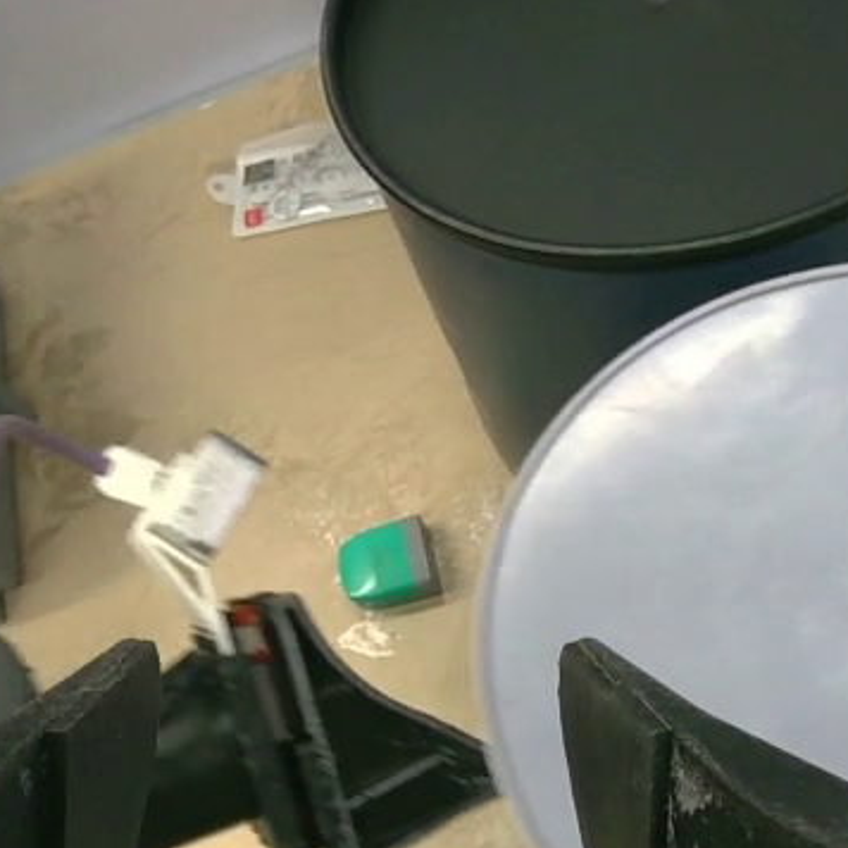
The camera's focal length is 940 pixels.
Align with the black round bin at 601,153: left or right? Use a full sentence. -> The black round bin at 601,153 lies to the gripper's right.
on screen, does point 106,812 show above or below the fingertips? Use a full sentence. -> Point 106,812 appears below the fingertips in the photo.
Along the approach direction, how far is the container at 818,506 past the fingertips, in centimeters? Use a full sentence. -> Moving straight along its axis, the tool tip reaches the level of the container at 818,506 after 7.5cm.
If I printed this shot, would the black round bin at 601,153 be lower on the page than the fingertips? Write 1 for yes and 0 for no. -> 0.
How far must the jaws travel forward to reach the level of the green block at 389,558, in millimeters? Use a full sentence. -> Projected onto the approach axis, the distance from the fingertips to the green block at 389,558 comes to 248mm.
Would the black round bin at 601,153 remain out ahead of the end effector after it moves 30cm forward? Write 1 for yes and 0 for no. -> 0
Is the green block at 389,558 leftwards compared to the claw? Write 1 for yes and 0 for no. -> 0
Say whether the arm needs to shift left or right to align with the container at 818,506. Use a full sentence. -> Relative to the end effector, the container at 818,506 falls on the right.
